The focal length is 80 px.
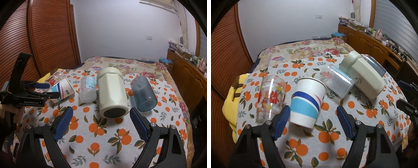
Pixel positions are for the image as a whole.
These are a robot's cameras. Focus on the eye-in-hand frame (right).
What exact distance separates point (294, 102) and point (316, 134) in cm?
8.2

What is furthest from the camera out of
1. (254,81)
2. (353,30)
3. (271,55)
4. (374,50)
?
(353,30)

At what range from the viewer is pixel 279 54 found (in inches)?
33.25

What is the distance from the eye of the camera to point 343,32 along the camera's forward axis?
164.3 cm

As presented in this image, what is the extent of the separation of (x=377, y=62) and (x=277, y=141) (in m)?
0.394

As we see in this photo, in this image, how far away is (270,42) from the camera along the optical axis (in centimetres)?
154.3

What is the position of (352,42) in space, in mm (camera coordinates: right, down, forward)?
(894, -1024, 1505)

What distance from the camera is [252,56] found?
157.2cm

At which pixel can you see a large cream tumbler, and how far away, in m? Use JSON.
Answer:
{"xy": [365, 79], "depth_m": 0.166}

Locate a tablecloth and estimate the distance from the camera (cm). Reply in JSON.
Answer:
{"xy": [327, 139], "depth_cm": 13.4}

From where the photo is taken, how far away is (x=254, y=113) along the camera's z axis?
15.9 centimetres

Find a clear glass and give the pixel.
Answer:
(270, 99)

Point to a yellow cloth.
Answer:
(231, 100)

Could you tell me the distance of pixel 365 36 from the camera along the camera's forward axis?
1092 millimetres

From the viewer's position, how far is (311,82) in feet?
0.475

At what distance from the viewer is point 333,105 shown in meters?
0.186

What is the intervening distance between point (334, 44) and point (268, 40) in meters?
1.549

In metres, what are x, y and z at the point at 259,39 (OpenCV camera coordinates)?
(-1.308, -1.121, 1.320)

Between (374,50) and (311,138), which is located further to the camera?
(374,50)

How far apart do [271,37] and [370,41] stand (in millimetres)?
2131

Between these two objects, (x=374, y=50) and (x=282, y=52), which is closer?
(x=282, y=52)

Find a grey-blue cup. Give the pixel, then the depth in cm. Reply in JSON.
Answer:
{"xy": [375, 65], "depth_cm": 21.7}

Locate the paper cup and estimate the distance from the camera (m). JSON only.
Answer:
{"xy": [307, 102], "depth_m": 0.129}
